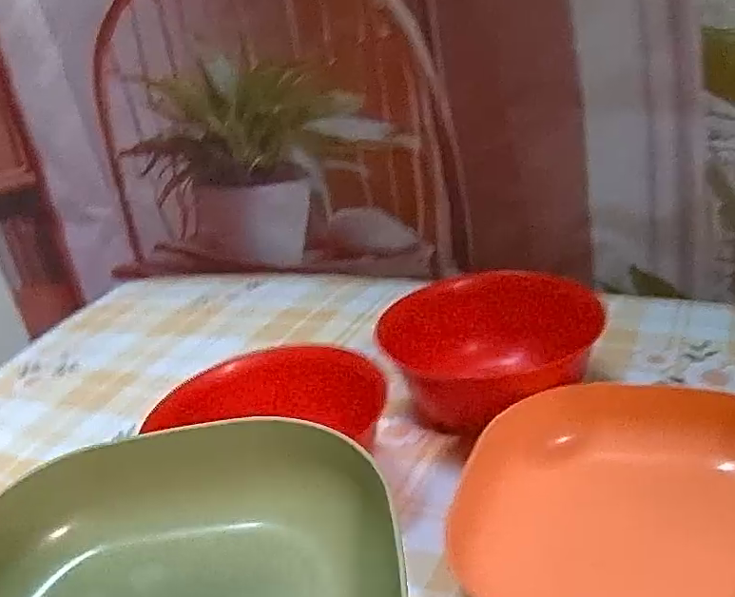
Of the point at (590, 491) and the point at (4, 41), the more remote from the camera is the point at (4, 41).
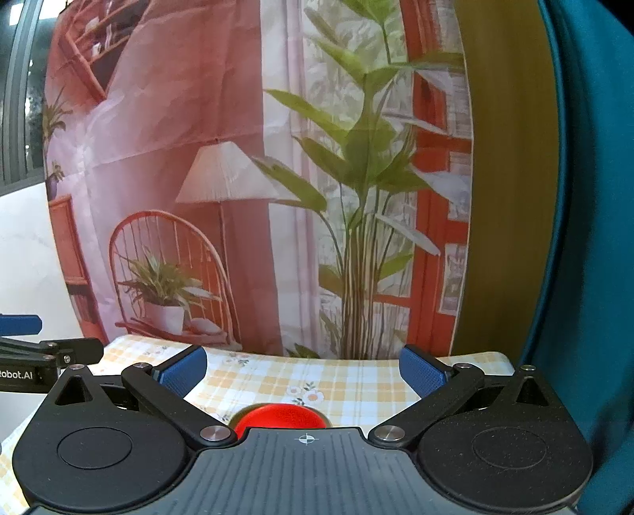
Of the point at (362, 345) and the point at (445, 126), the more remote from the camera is the point at (362, 345).
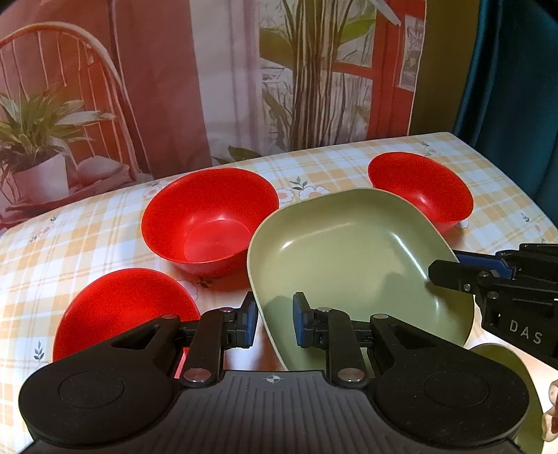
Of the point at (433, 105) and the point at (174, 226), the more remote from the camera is the point at (433, 105).
